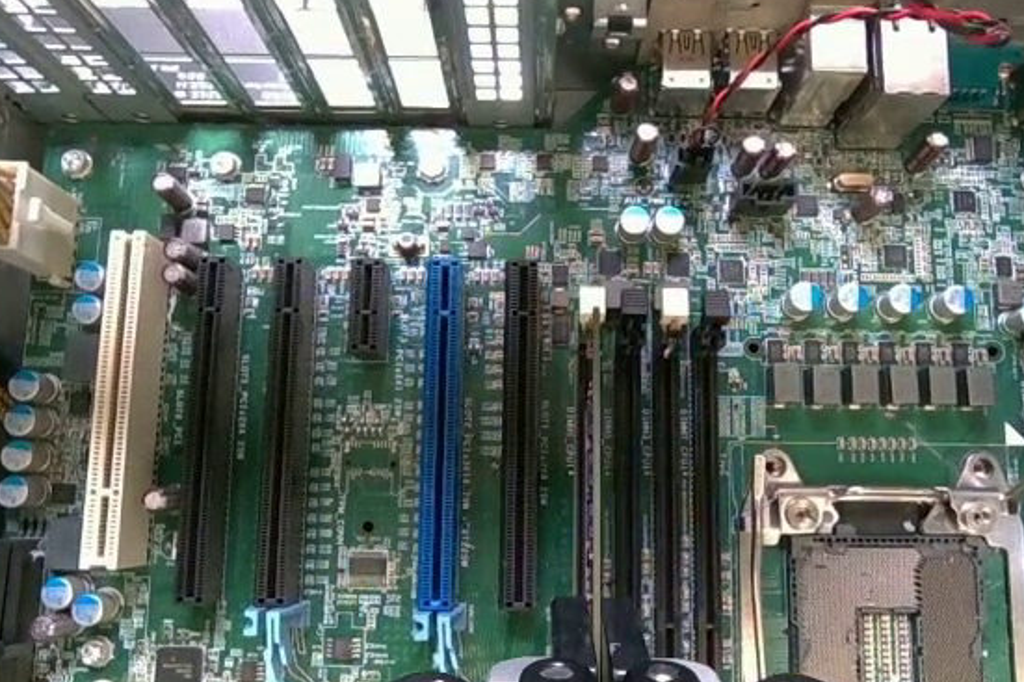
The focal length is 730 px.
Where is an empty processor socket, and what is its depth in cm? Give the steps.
Pixel: (885, 640)
Opposite edges: (796, 638), (980, 638)
Size in pixels = 980 − 796 = 184 px
Physical size ≈ 4.8 cm
Depth = focal length × physical size ÷ size in pixels = 730 × 4.8 ÷ 184 = 19.0 cm
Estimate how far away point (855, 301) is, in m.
0.193
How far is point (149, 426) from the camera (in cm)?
19.1
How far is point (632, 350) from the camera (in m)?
0.192
